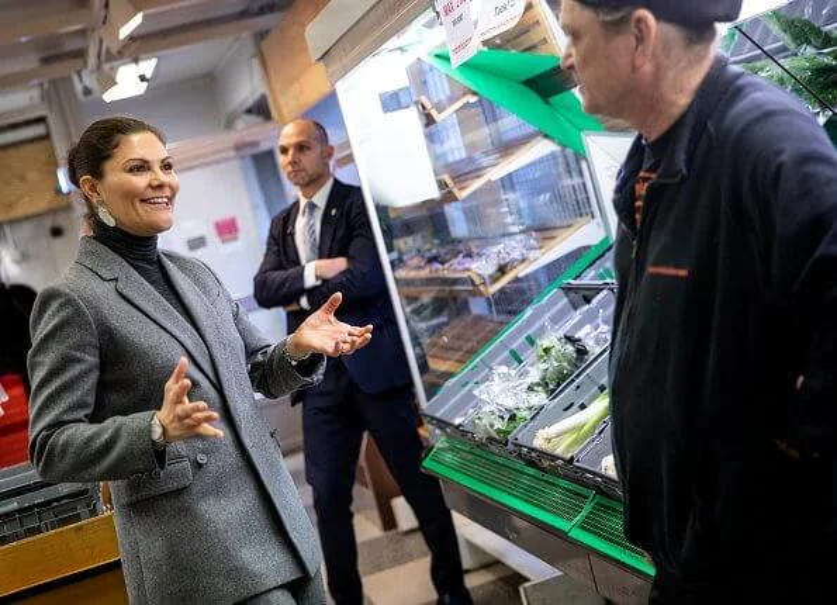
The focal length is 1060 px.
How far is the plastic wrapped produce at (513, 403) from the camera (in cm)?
338.3
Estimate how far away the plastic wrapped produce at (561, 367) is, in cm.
334.0
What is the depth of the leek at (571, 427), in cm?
293.9
